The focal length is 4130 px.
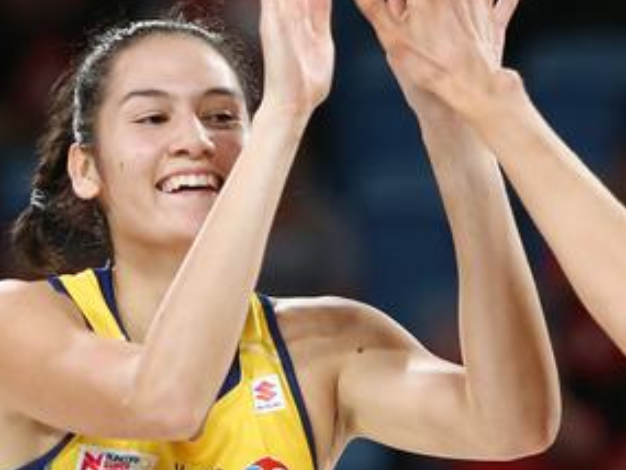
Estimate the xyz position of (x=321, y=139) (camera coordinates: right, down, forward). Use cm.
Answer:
(4, -40, 1747)

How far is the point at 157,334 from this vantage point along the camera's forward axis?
628 cm

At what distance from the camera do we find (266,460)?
686cm

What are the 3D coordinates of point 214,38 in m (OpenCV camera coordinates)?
(-0.18, -0.35, 7.36)

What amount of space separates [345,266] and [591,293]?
10.4 meters

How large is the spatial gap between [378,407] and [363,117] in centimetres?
1105

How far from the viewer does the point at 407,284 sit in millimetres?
17011

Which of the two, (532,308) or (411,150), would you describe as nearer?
(532,308)

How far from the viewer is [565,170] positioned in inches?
229

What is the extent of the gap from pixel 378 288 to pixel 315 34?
418 inches

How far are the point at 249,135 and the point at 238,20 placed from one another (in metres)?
11.2

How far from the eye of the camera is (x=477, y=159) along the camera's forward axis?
274 inches

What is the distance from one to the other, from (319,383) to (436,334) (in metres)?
8.77

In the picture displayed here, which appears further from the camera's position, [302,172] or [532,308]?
[302,172]

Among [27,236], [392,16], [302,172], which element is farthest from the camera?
[302,172]

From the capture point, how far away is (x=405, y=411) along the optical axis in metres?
7.13

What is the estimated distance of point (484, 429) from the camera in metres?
6.91

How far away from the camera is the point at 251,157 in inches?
250

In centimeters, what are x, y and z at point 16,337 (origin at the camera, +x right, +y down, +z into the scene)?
(-48, 17, 676)

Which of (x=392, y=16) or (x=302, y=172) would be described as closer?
(x=392, y=16)

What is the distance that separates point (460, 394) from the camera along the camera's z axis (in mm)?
6970

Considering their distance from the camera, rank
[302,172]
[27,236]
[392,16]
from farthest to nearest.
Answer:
[302,172] → [27,236] → [392,16]

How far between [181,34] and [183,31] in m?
0.01
